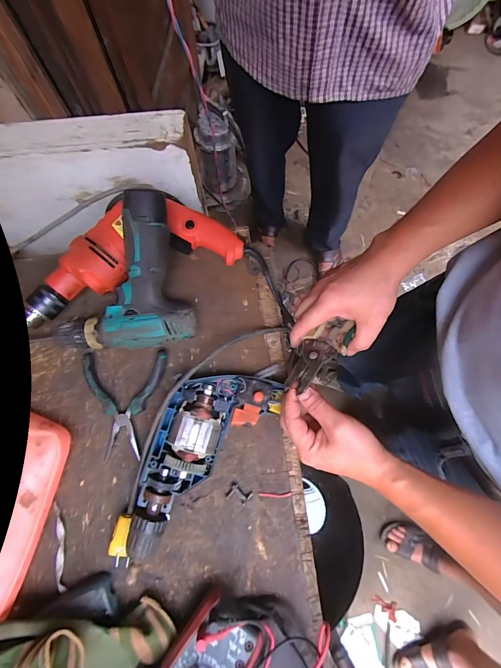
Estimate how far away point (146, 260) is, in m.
0.416
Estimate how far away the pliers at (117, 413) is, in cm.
45.0
